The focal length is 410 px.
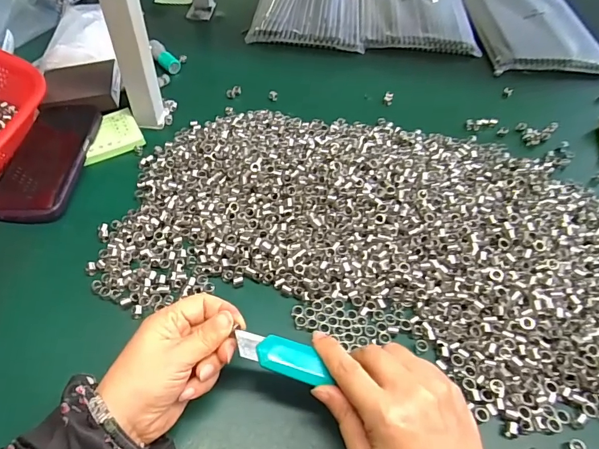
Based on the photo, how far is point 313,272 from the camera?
38.0cm

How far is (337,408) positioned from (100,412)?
14.8cm

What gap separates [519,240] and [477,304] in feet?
0.29

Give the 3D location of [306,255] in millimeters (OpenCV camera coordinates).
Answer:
(6, 30, 388)

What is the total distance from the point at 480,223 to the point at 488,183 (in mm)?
80

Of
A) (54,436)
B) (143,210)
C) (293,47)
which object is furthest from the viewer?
(293,47)

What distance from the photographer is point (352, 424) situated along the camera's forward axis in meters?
0.26

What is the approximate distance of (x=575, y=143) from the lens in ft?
1.80

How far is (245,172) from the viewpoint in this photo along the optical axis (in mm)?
452

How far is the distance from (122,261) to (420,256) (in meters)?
0.28

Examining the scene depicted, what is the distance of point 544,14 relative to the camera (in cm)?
75.0

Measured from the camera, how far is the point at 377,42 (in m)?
0.69

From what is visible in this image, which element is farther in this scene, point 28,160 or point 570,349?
point 28,160

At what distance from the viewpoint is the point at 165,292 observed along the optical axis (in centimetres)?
36.4

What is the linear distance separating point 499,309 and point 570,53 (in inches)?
20.11

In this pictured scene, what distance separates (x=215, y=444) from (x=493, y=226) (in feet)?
1.07

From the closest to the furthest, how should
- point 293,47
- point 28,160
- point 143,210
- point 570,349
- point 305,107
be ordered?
1. point 570,349
2. point 143,210
3. point 28,160
4. point 305,107
5. point 293,47

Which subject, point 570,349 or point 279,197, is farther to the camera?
point 279,197

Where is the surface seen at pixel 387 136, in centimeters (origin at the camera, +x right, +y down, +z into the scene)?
(10.5, -10.7, 51.7)

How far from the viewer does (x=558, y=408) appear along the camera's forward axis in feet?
1.07

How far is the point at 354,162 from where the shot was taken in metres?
0.45

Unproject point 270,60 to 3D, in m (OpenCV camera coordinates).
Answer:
(-0.047, -0.256, 0.655)

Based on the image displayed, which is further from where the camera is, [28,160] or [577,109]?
[577,109]
